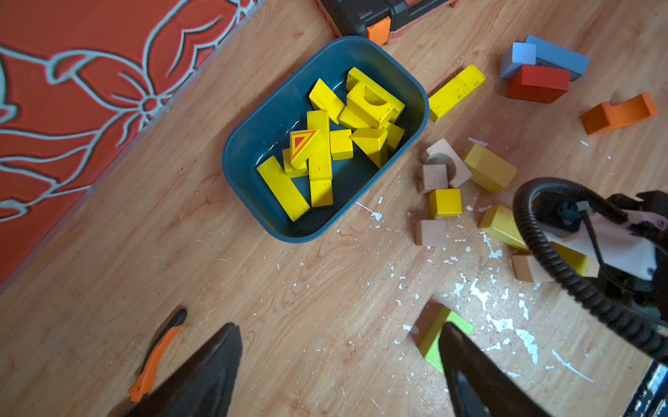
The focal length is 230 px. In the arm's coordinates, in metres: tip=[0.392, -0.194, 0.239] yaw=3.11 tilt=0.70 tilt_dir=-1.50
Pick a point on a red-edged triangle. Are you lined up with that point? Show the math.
Red-edged triangle: pixel (300, 136)
Spot straight below the gripper: (351, 282)
Error right in the picture ≈ -0.058 m
Error up in the picture ≈ 0.165 m
Picture right, in the arm's axes = (cos(yaw), sin(yaw)) = (cos(3.11), sin(3.11)) = (-1.000, 0.032)
Picture up, in the arm's axes = (-sin(yaw), cos(yaw)) = (-0.032, -1.000)
Move = error right × picture right + error up × picture up = -0.058 × (-1.000, 0.032) + 0.165 × (-0.032, -1.000) = (0.053, -0.167) m
Target = tip + move = (0.392, -0.194) + (0.053, -0.167) = (0.445, -0.361) m
Length of the move = √(0.053² + (-0.167)²) = 0.175 m
Lined up (within 0.02 m)? 0.175 ≥ 0.02, so no
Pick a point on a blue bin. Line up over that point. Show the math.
Blue bin: pixel (258, 139)
Spot straight below the gripper: (351, 282)
Error right in the picture ≈ -0.126 m
Error up in the picture ≈ 0.180 m
Picture right, in the arm's axes = (cos(yaw), sin(yaw)) = (cos(3.11), sin(3.11)) = (-1.000, 0.032)
Picture up, in the arm's axes = (-sin(yaw), cos(yaw)) = (-0.032, -1.000)
Move = error right × picture right + error up × picture up = -0.126 × (-1.000, 0.032) + 0.180 × (-0.032, -1.000) = (0.120, -0.184) m
Target = tip + move = (0.392, -0.194) + (0.120, -0.184) = (0.512, -0.378) m
Length of the move = √(0.120² + (-0.184)²) = 0.220 m
Lined up already (within 0.02 m)? 0.220 ≥ 0.02, so no
